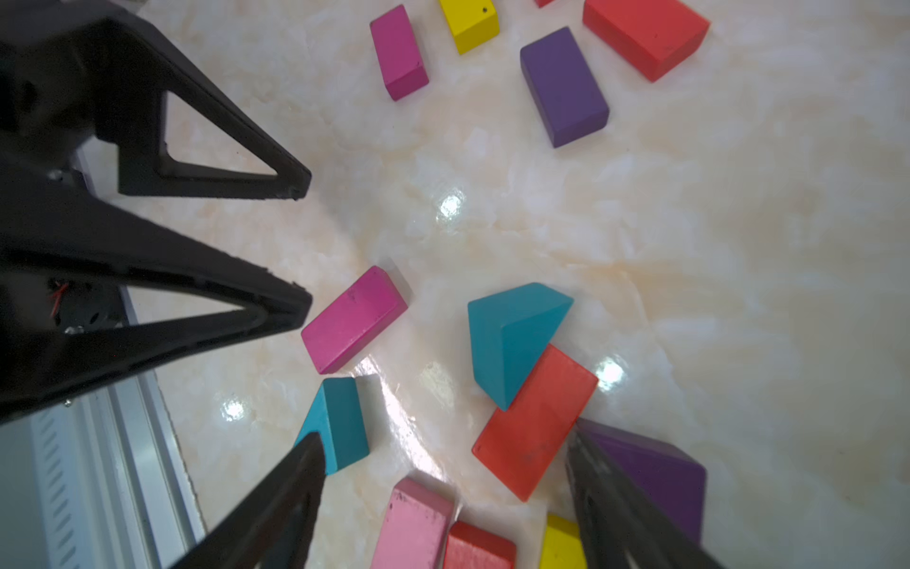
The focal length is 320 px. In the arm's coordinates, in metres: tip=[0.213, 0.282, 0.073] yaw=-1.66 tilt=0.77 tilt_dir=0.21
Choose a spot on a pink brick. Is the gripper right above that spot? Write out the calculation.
Pink brick: pixel (416, 527)
Going straight down, the gripper lands at: (484, 418)
Error right in the image: about -0.028 m
Error up in the image: about -0.041 m
Image right, in the arm's axes = (cos(yaw), sin(yaw)) = (cos(-1.66), sin(-1.66)) = (-0.089, -0.996)
Image up, in the arm's axes = (-sin(yaw), cos(yaw)) = (0.996, -0.089)
Move = error right * image right + error up * image up = -0.028 * (-0.089, -0.996) + (-0.041) * (0.996, -0.089) = (-0.038, 0.032) m
New position = tip + move = (0.213, 0.282) + (-0.038, 0.032) = (0.175, 0.314) m
Distance to move = sqrt((-0.038)^2 + 0.032^2) = 0.050 m
Lined up (within 0.02 m)? 0.050 >= 0.02, so no
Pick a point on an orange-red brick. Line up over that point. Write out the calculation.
Orange-red brick: pixel (537, 424)
Going straight down, the gripper lands at: (484, 418)
Error right in the image: about 0.026 m
Error up in the image: about 0.001 m
Image right, in the arm's axes = (cos(yaw), sin(yaw)) = (cos(-1.66), sin(-1.66)) = (-0.089, -0.996)
Image up, in the arm's axes = (-sin(yaw), cos(yaw)) = (0.996, -0.089)
Move = error right * image right + error up * image up = 0.026 * (-0.089, -0.996) + 0.001 * (0.996, -0.089) = (-0.001, -0.026) m
New position = tip + move = (0.213, 0.282) + (-0.001, -0.026) = (0.212, 0.256) m
Distance to move = sqrt((-0.001)^2 + (-0.026)^2) = 0.026 m
Lined up before moving (within 0.02 m)? 0.026 >= 0.02, so no
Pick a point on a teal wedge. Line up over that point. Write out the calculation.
Teal wedge: pixel (339, 424)
Going straight down, the gripper lands at: (484, 418)
Error right in the image: about -0.067 m
Error up in the image: about -0.002 m
Image right, in the arm's axes = (cos(yaw), sin(yaw)) = (cos(-1.66), sin(-1.66)) = (-0.089, -0.996)
Image up, in the arm's axes = (-sin(yaw), cos(yaw)) = (0.996, -0.089)
Move = error right * image right + error up * image up = -0.067 * (-0.089, -0.996) + (-0.002) * (0.996, -0.089) = (0.004, 0.067) m
New position = tip + move = (0.213, 0.282) + (0.004, 0.067) = (0.217, 0.349) m
Distance to move = sqrt(0.004^2 + 0.067^2) = 0.067 m
Lined up before moving (within 0.02 m)? 0.067 >= 0.02, so no
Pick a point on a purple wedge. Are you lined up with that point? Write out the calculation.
Purple wedge: pixel (655, 468)
Going straight down, the gripper lands at: (484, 418)
Error right in the image: about 0.066 m
Error up in the image: about -0.008 m
Image right, in the arm's axes = (cos(yaw), sin(yaw)) = (cos(-1.66), sin(-1.66)) = (-0.089, -0.996)
Image up, in the arm's axes = (-sin(yaw), cos(yaw)) = (0.996, -0.089)
Move = error right * image right + error up * image up = 0.066 * (-0.089, -0.996) + (-0.008) * (0.996, -0.089) = (-0.014, -0.065) m
New position = tip + move = (0.213, 0.282) + (-0.014, -0.065) = (0.199, 0.217) m
Distance to move = sqrt((-0.014)^2 + (-0.065)^2) = 0.066 m
Lined up (within 0.02 m)? 0.066 >= 0.02, so no
